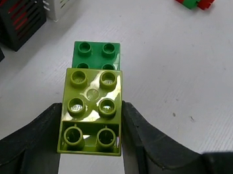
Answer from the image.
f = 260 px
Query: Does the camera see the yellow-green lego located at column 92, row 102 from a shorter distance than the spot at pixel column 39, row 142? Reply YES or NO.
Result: NO
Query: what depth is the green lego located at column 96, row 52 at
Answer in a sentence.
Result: The green lego located at column 96, row 52 appears at a camera distance of 14.9 centimeters.
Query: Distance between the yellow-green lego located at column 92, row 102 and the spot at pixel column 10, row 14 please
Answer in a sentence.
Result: The yellow-green lego located at column 92, row 102 and the spot at pixel column 10, row 14 sit about 24.1 centimeters from each other.
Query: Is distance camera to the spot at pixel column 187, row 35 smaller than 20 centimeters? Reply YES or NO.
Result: NO
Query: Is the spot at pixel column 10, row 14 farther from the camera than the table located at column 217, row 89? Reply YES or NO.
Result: NO
